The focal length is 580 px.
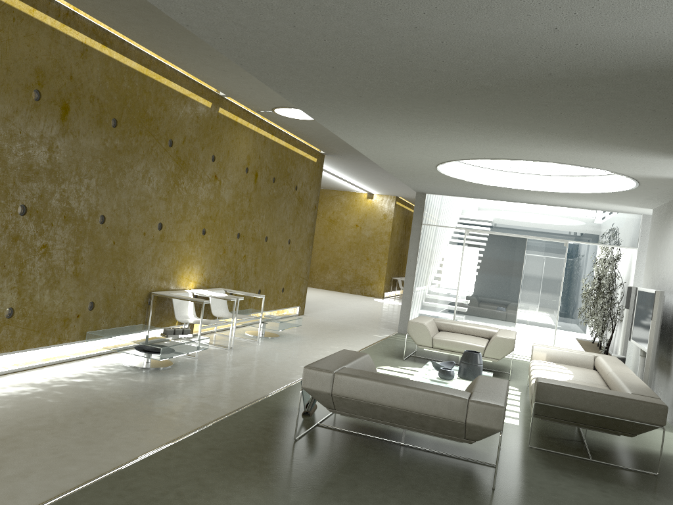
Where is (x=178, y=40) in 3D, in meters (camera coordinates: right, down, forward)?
(-1.56, -2.09, 5.75)

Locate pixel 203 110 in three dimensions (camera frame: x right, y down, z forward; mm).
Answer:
(-1715, -1833, 7510)

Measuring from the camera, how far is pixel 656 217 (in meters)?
8.72

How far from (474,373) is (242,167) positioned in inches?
178

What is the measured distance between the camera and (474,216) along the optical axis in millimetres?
10746

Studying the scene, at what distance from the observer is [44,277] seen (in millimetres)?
5378

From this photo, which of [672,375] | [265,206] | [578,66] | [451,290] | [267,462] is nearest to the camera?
[578,66]

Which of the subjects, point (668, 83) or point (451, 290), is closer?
point (668, 83)

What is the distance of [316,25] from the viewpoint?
3.24 m

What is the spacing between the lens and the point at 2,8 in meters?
4.63

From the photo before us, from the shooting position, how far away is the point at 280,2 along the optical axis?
9.83 ft

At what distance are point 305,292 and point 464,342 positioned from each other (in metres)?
4.58

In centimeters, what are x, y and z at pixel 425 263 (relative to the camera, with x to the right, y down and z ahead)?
(168, 20, 1100)

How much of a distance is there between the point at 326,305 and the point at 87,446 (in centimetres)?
1069

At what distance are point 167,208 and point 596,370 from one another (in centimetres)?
560

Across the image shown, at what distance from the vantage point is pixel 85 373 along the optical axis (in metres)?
5.50

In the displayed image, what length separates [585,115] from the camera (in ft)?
14.2

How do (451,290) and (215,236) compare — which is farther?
(451,290)

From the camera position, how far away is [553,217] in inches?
406

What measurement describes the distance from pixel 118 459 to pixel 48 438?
22.4 inches

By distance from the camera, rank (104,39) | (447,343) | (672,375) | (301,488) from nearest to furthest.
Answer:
(301,488), (104,39), (672,375), (447,343)

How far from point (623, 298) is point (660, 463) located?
657 cm

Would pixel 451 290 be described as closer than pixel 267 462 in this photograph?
No
